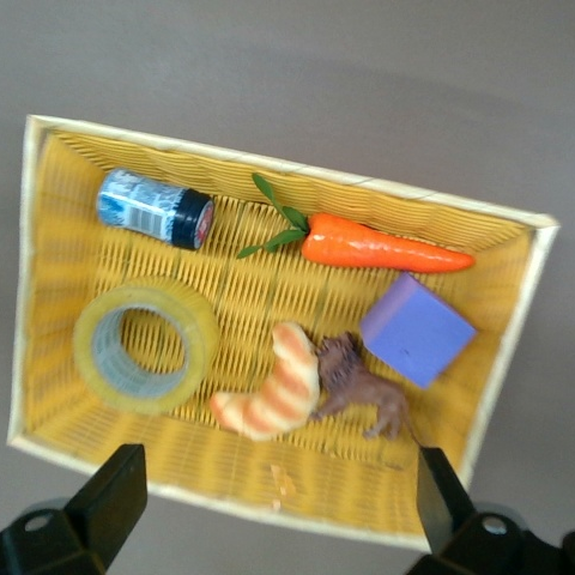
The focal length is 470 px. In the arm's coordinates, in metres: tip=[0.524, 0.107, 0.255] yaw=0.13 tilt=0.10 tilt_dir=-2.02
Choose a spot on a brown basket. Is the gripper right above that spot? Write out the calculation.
Brown basket: at (326, 479)
Spot straight below the gripper: (316, 300)
Error right in the picture ≈ 0.008 m
Error up in the picture ≈ -0.161 m
Picture right, in the arm's axes = (cos(yaw), sin(yaw)) = (cos(0.13), sin(0.13)) = (0.992, 0.130)
Picture up, in the arm's axes = (-sin(yaw), cos(yaw)) = (-0.130, 0.992)
Move = error right · picture right + error up · picture up = 0.008 · (0.992, 0.130) + (-0.161) · (-0.130, 0.992) = (0.029, -0.159) m
Target = tip + move = (0.524, 0.107) + (0.029, -0.159) = (0.553, -0.052) m
Length of the move = √(0.029² + (-0.159)²) = 0.162 m
Lined up (within 0.02 m)? 0.162 ≥ 0.02, so no
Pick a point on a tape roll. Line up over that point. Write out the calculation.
Tape roll: at (131, 388)
Spot straight below the gripper: (316, 300)
Error right in the picture ≈ -0.159 m
Error up in the picture ≈ -0.070 m
Picture right, in the arm's axes = (cos(yaw), sin(yaw)) = (cos(0.13), sin(0.13)) = (0.992, 0.130)
Picture up, in the arm's axes = (-sin(yaw), cos(yaw)) = (-0.130, 0.992)
Move = error right · picture right + error up · picture up = -0.159 · (0.992, 0.130) + (-0.070) · (-0.130, 0.992) = (-0.149, -0.090) m
Target = tip + move = (0.524, 0.107) + (-0.149, -0.090) = (0.375, 0.017) m
Length of the move = √((-0.149)² + (-0.090)²) = 0.174 m
Already lined up (within 0.02 m)? 0.174 ≥ 0.02, so no
